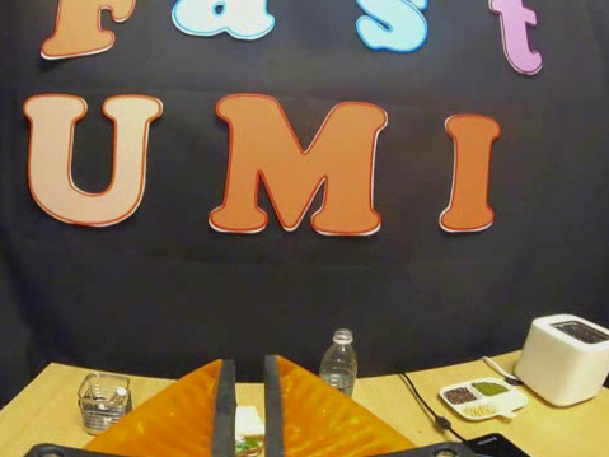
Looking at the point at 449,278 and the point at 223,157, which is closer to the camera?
the point at 223,157

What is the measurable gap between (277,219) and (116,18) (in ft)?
1.986

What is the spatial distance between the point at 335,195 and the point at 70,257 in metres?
0.585

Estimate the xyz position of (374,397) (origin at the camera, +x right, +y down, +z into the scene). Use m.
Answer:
(0.150, 0.397, 0.764)

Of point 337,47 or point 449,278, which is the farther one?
point 449,278

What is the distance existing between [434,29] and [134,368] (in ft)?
3.646

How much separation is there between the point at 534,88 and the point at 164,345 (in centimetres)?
110.8

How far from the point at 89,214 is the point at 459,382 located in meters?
0.907

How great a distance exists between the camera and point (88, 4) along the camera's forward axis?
669mm

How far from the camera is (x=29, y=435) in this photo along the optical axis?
453 millimetres

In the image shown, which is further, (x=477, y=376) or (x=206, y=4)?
(x=477, y=376)

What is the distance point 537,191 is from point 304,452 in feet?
3.274

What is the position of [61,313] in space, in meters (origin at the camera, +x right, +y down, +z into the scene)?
(-0.542, 0.248, 0.802)

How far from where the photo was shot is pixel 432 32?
771 millimetres

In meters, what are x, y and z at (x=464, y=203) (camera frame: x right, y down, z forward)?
(0.357, -0.052, 0.855)

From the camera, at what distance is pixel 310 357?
34.70 inches

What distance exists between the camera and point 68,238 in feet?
2.522

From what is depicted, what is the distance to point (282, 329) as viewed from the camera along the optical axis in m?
0.862

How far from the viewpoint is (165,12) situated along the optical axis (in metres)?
0.701

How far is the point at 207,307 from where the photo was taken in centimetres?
83.6

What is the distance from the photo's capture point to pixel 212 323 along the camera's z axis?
845 millimetres
